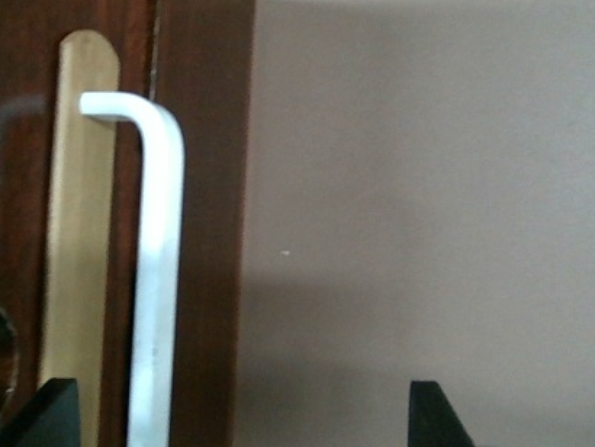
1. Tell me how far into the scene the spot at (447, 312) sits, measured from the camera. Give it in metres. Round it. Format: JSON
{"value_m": 0.29}
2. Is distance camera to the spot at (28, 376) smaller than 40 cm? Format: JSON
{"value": true}
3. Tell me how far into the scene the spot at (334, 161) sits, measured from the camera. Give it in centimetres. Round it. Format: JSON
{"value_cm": 31}
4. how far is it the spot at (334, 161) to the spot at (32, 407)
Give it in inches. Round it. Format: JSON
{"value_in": 8}
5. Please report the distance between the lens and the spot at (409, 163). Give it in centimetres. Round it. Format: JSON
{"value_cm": 30}
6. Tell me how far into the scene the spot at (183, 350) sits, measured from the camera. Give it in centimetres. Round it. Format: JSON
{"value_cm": 26}
